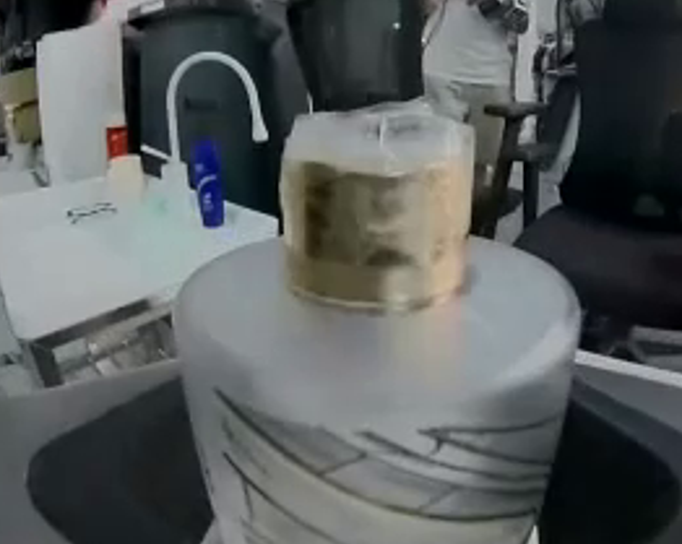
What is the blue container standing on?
The white table
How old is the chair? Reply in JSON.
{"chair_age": null, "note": "can't tell from the photo"}
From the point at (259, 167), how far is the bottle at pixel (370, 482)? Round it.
Close to 1.19 m.
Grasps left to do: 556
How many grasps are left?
556 grasps
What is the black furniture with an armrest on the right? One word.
Chair
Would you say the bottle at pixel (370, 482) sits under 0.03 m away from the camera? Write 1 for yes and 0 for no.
0
